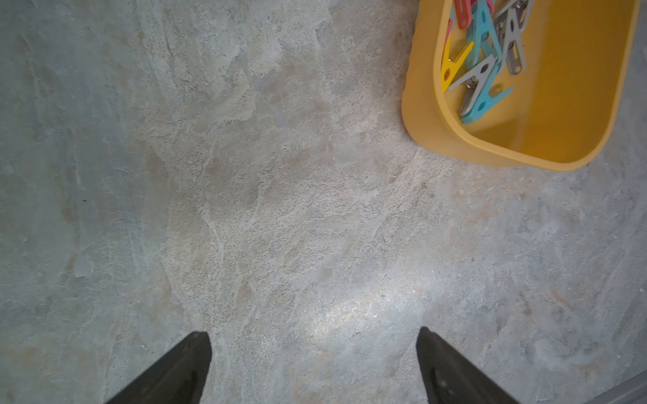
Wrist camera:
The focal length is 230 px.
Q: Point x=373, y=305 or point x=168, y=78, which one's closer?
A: point x=168, y=78
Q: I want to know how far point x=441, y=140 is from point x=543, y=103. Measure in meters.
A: approximately 0.150 m
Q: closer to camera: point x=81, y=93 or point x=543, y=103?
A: point x=81, y=93
